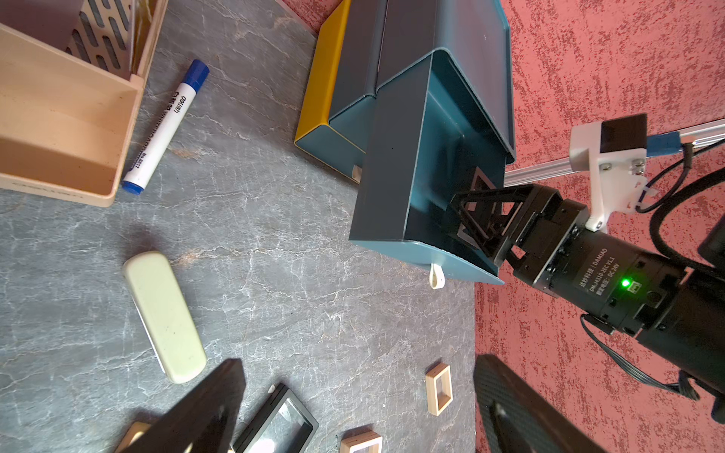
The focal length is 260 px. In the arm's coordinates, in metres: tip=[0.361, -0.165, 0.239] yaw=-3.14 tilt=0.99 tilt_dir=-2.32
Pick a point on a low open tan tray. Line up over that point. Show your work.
Low open tan tray: pixel (59, 118)
Going straight down, the gripper lands at: (193, 312)
Gap right in the image ~ -0.107 m
Gap up in the image ~ 0.145 m
Image right, in the arm's axes = (cos(yaw), sin(yaw)) = (cos(-3.14), sin(-3.14)) = (-1.000, -0.002)
Image up, in the arm's axes = (-sin(yaw), cos(yaw)) = (0.002, -1.000)
Move = gap right * image right + gap up * image up = -0.107 * (-1.000, -0.002) + 0.145 * (0.002, -1.000) = (0.107, -0.145) m
New position = tip + move = (0.361, -0.165) + (0.107, -0.145) = (0.468, -0.310) m
Distance to move = sqrt(0.107**2 + (-0.145)**2) = 0.180 m
Lined up to begin with (within 0.02 m)? 0.180 >= 0.02, so no
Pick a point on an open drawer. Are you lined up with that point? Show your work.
Open drawer: pixel (388, 189)
Going straight down, the gripper lands at: (193, 312)
Gap right in the image ~ 0.077 m
Gap up in the image ~ 0.093 m
Image right, in the arm's axes = (cos(yaw), sin(yaw)) = (cos(-3.14), sin(-3.14)) = (-1.000, -0.002)
Image up, in the arm's axes = (-sin(yaw), cos(yaw)) = (0.002, -1.000)
Move = gap right * image right + gap up * image up = 0.077 * (-1.000, -0.002) + 0.093 * (0.002, -1.000) = (-0.077, -0.093) m
New position = tip + move = (0.361, -0.165) + (-0.077, -0.093) = (0.284, -0.258) m
Distance to move = sqrt((-0.077)**2 + (-0.093)**2) = 0.121 m
Lined up (within 0.02 m)? 0.121 >= 0.02, so no
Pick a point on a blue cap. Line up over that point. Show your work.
Blue cap: pixel (196, 75)
Going straight down, the gripper lands at: (193, 312)
Gap right in the image ~ -0.024 m
Gap up in the image ~ 0.223 m
Image right, in the arm's axes = (cos(yaw), sin(yaw)) = (cos(-3.14), sin(-3.14)) = (-1.000, -0.002)
Image up, in the arm's axes = (-sin(yaw), cos(yaw)) = (0.002, -1.000)
Move = gap right * image right + gap up * image up = -0.024 * (-1.000, -0.002) + 0.223 * (0.002, -1.000) = (0.024, -0.223) m
New position = tip + move = (0.361, -0.165) + (0.024, -0.223) = (0.385, -0.388) m
Distance to move = sqrt(0.024**2 + (-0.223)**2) = 0.224 m
Lined up to begin with (within 0.02 m)? 0.224 >= 0.02, so no
